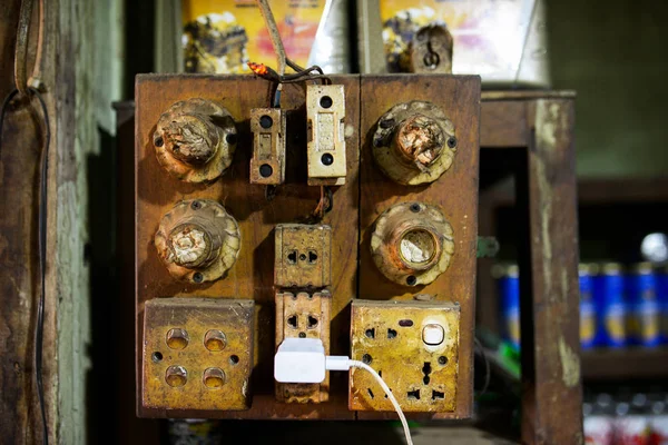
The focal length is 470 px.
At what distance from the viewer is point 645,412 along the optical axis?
1336 millimetres

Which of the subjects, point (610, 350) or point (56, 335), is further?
point (610, 350)

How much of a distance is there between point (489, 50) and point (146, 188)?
27.2 inches

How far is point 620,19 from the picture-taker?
150 cm

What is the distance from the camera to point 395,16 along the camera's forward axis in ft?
2.96

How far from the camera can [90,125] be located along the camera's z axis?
853 millimetres

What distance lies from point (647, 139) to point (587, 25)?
418 mm

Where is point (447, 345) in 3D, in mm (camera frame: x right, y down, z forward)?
(154, 168, 643)

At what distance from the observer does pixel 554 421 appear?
841 mm

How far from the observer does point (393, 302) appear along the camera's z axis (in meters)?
0.68

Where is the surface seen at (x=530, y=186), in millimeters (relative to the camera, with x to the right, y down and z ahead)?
(360, -66, 861)

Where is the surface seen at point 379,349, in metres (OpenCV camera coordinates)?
(0.06, 0.17, 0.64)

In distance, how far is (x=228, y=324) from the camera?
0.65 meters

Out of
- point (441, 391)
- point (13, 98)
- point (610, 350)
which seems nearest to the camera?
point (441, 391)

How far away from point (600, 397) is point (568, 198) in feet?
2.92

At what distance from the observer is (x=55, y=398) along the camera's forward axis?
2.44ft

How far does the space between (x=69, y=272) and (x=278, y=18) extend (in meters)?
0.59

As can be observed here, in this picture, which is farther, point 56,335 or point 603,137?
point 603,137

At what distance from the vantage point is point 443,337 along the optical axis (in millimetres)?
643

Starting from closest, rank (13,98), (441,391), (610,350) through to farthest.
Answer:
(441,391), (13,98), (610,350)

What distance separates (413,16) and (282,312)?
0.62m

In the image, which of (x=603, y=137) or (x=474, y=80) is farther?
(x=603, y=137)

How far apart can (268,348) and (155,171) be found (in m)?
0.32
